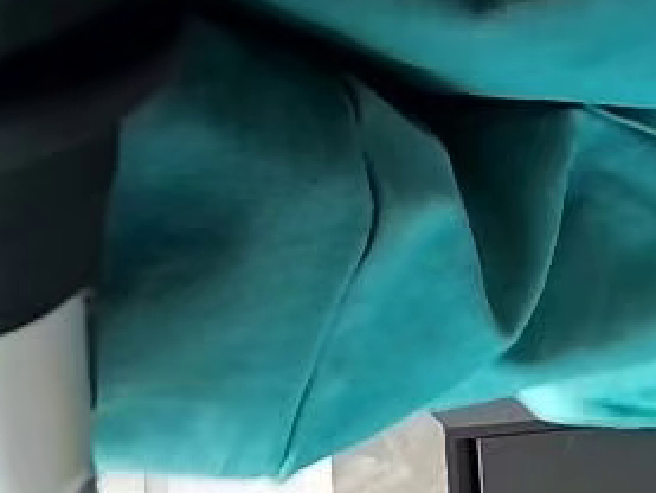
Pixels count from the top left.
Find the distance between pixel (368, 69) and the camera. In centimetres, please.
About 9.8 cm.

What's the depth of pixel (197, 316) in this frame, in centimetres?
About 9.3 cm.

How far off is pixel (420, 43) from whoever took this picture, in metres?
About 0.097 m.

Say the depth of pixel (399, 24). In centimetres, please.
About 9.5 cm.

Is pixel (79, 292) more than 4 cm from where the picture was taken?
Yes.

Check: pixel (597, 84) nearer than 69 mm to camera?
No.

